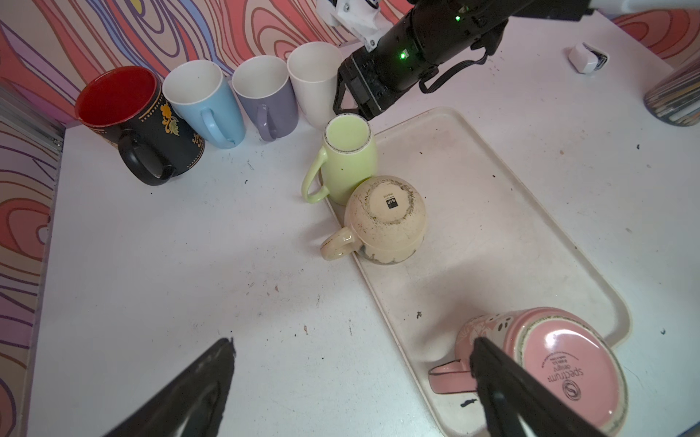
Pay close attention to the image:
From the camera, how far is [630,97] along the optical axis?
437 millimetres

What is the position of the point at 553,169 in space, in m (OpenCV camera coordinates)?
(0.318, -0.066, 0.385)

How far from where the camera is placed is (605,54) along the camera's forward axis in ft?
1.462

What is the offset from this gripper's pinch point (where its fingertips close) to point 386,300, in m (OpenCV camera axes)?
(0.045, 0.053, 0.222)

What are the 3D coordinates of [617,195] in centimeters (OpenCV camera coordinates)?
(39.5, -2.6, 36.4)

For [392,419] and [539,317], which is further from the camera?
[392,419]

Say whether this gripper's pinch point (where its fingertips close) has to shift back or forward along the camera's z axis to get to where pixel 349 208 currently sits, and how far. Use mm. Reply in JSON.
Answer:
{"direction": "forward", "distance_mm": 196}

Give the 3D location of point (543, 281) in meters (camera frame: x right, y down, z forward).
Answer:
(0.249, 0.082, 0.318)

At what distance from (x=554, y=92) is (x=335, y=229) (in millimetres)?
465

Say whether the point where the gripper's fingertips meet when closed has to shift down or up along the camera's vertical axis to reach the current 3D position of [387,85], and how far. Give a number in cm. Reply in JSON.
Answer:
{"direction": "up", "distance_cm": 18.9}

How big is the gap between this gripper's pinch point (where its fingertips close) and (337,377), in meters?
0.232

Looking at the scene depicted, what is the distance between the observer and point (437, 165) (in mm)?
392

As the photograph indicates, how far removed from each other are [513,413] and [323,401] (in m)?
0.265

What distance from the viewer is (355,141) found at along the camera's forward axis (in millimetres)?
289

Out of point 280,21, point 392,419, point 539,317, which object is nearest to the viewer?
point 539,317

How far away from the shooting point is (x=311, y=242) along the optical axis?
352 millimetres

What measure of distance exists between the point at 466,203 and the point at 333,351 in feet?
0.875

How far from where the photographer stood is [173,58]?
0.463 meters

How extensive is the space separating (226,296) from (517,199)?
0.434 metres

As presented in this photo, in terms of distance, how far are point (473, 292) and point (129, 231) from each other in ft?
1.642

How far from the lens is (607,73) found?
1.517ft

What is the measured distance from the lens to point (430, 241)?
34.4 cm

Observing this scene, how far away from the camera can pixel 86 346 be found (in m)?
0.309

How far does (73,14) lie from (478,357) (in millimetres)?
649

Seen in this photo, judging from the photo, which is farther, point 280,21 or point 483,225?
point 280,21

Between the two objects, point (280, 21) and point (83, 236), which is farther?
point (280, 21)

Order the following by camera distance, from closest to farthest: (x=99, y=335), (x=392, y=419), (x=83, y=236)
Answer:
(x=392, y=419)
(x=99, y=335)
(x=83, y=236)
